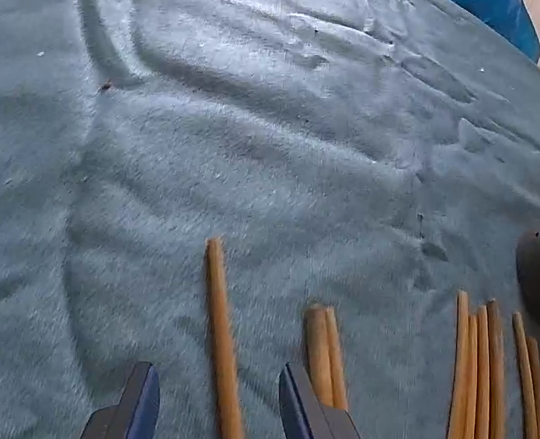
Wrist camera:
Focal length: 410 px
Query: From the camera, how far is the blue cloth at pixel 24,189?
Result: The blue cloth at pixel 24,189 sits about 13.7 cm away.
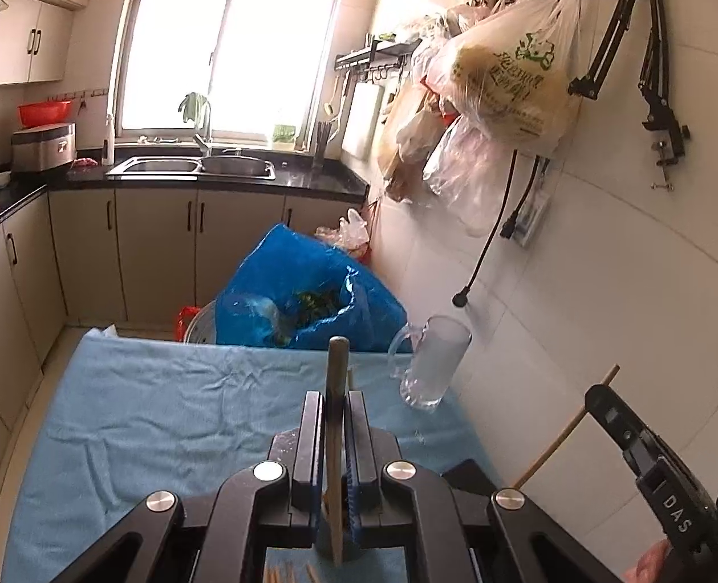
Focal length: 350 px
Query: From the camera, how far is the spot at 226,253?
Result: The spot at 226,253 sits about 143.2 cm away.
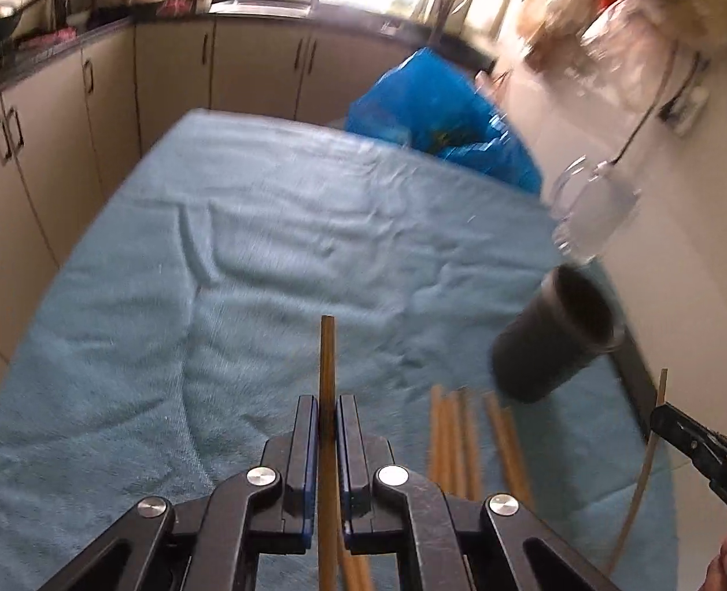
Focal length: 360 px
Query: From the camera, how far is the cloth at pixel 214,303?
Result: The cloth at pixel 214,303 sits about 25.9 cm away.
